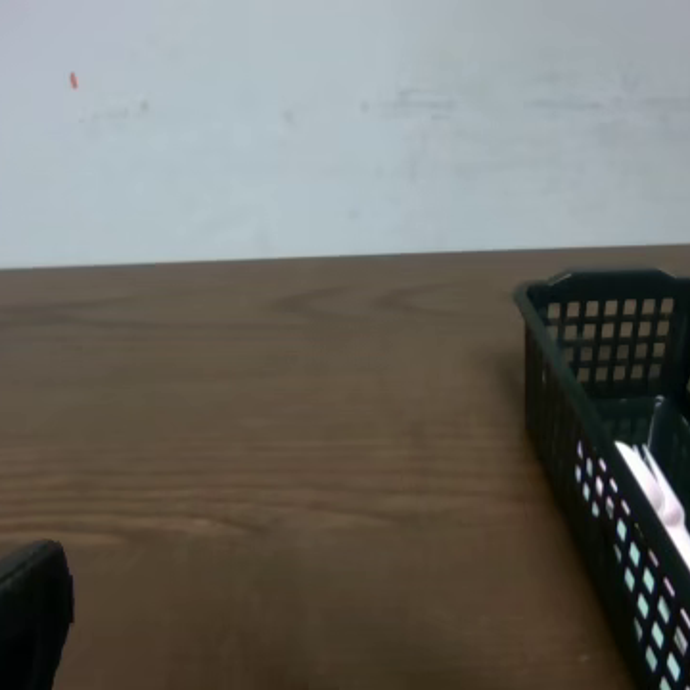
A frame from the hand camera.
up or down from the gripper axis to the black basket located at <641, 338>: down
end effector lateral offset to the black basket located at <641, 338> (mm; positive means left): -147
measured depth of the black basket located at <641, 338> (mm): 390
